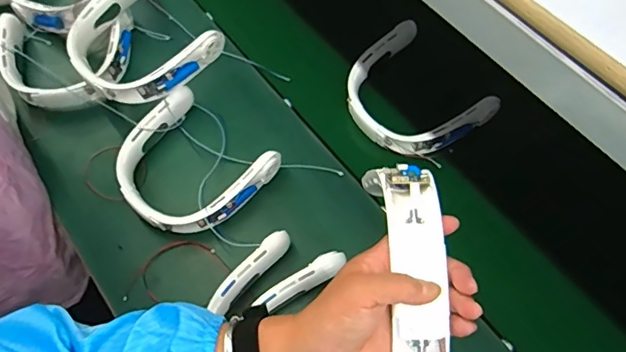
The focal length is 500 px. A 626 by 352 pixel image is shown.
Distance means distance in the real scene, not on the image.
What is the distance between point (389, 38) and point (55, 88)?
578mm

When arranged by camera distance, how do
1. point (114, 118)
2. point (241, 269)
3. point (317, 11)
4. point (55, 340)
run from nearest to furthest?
point (55, 340) → point (241, 269) → point (114, 118) → point (317, 11)

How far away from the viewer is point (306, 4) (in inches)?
47.78

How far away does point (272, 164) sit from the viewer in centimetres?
76.4

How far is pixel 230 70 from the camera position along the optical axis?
2.879 feet

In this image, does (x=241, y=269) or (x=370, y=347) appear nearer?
(x=370, y=347)

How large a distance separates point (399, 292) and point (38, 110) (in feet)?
2.52

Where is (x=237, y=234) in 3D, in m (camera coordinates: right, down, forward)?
(-0.119, 0.092, 0.783)

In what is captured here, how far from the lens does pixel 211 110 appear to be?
873 mm

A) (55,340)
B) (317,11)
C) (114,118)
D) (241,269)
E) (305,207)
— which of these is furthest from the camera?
(317,11)

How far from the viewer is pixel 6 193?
661 millimetres

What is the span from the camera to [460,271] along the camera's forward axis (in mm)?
372

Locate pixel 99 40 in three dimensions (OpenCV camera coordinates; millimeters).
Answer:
(-391, -250, 914)

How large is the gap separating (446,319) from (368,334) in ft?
0.20

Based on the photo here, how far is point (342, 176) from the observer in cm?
79.3

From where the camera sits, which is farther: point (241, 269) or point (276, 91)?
point (276, 91)

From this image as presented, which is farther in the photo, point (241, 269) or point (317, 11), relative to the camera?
point (317, 11)

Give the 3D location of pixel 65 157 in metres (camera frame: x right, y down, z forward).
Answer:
(-0.409, -0.031, 0.824)

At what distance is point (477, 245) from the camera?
3.591ft

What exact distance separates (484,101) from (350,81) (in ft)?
0.72

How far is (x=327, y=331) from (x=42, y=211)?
0.57m

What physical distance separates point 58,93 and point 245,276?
0.46 m

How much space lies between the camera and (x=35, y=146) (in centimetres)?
83.1
